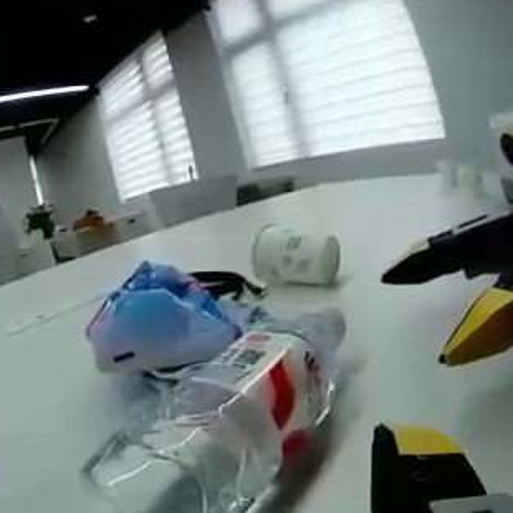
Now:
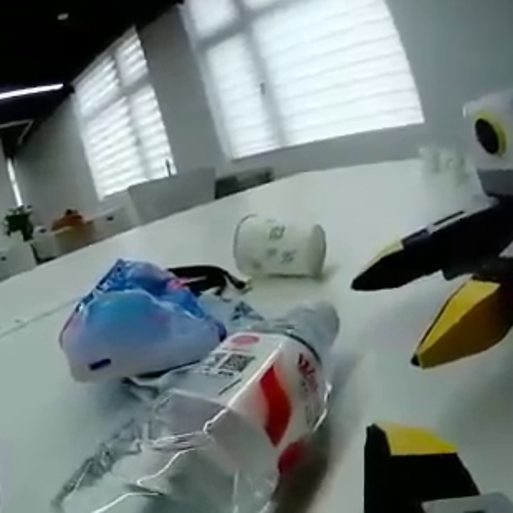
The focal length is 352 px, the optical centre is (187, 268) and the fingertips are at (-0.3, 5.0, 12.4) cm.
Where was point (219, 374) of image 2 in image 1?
[233, 366]
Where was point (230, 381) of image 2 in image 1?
[243, 372]
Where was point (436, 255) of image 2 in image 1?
[453, 261]
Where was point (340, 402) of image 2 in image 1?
[342, 401]
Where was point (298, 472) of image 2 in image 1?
[301, 459]
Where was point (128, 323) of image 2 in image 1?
[152, 320]
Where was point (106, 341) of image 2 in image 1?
[131, 336]
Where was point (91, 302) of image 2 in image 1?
[118, 299]
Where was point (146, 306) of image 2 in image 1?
[169, 305]
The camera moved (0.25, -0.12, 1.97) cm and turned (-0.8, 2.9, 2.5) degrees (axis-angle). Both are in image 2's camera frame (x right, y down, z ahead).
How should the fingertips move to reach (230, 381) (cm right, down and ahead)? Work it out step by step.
Same point in image 1: (243, 372)
Lens distortion: small
With the camera's turn undone = (243, 372) rotated by (0.8, -2.9, -2.5) degrees = (229, 364)
Shift in y = 364 - 381 = -17 px
Pixels from centre = 364 - 268 = 96 px
Depth = (focal length · move down - pixels from centre · move ahead) / shift = (352 · (-0.12) - 96 · 1.97) / (-17) = (-42.24 - 189.12) / (-17) = -231.36 / (-17) = 13.6 cm
Right of the camera ≈ 1.7 cm
Down from the camera ≈ 4.6 cm
From the fingertips = (right, down, depth) - fingertips = (1.7, 4.6, 13.6) - (-0.3, 5.0, 12.4) = (2.0, -0.4, 1.2) cm
Between the fingers? maybe
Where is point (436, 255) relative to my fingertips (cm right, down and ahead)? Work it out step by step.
Same point in image 1: (453, 261)
Lens distortion: too large to triangulate
Depth ≈ 20.0 cm
Right of the camera ≈ 17.3 cm
Down from the camera ≈ -0.9 cm
From the fingertips = (right, down, depth) - fingertips = (17.3, -0.9, 20.0) - (-0.3, 5.0, 12.4) = (17.6, -5.9, 7.6) cm
Between the fingers? no
